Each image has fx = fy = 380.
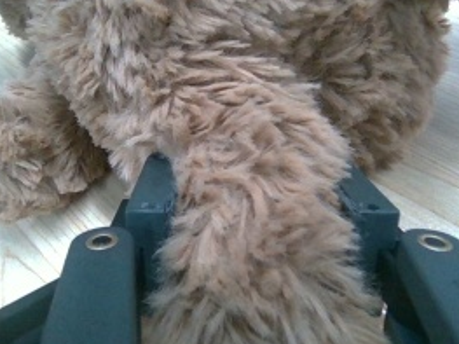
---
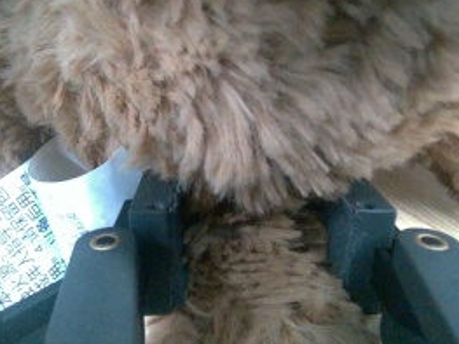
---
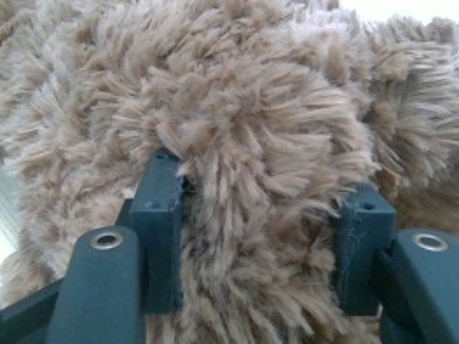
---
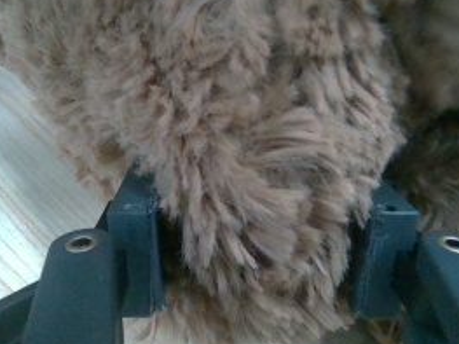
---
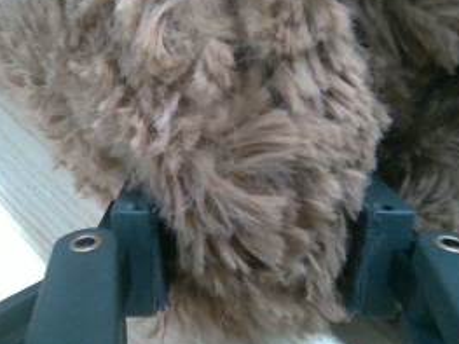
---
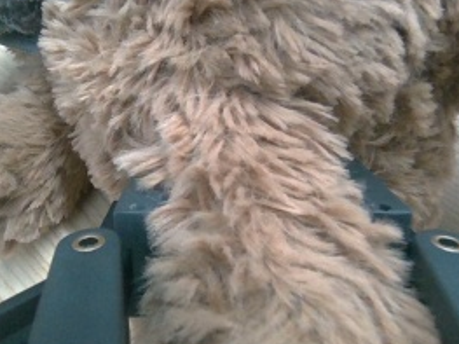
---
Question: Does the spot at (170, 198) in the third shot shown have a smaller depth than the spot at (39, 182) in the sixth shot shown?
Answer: yes

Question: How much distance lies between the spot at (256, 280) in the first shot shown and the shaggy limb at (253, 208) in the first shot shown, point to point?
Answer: 1.3cm

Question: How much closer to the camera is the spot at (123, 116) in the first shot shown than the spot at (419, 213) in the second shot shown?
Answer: 3.9cm

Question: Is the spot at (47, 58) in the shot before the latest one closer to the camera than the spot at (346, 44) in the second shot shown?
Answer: no

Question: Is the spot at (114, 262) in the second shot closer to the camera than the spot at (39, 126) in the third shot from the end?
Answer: yes

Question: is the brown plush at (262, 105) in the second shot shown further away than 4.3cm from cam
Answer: yes

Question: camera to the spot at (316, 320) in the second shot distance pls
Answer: 8.1cm

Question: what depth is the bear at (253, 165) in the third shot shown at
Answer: 8.2cm

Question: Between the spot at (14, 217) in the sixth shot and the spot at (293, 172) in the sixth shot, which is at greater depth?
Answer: the spot at (14, 217) in the sixth shot

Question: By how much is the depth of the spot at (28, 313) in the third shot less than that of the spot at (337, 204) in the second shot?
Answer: 2.1cm

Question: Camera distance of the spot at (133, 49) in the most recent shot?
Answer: 7.7cm

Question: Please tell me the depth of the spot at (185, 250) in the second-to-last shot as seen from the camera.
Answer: 7.7cm

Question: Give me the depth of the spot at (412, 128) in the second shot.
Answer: 7.9cm

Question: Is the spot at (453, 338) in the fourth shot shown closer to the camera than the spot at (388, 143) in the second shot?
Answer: yes

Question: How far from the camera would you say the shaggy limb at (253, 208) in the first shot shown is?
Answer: 7.0cm

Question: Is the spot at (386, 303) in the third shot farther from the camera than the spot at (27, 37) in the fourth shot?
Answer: no

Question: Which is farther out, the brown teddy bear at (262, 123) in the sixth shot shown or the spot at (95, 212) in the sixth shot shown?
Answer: the spot at (95, 212) in the sixth shot shown

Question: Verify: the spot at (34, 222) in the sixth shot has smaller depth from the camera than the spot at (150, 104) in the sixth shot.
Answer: no

